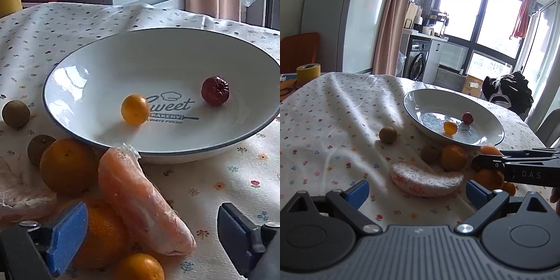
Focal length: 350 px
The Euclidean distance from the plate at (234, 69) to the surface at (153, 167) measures 13.6 cm.
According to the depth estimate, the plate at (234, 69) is 32.1 cm from the camera.
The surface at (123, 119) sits 28.8 cm from the camera.
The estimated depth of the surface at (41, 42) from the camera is 46.6 cm.
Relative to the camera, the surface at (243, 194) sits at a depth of 22.6 cm.
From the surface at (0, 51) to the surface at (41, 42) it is 6.0 cm.
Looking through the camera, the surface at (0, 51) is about 44.7 cm away.
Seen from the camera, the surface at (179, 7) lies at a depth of 120.9 cm.
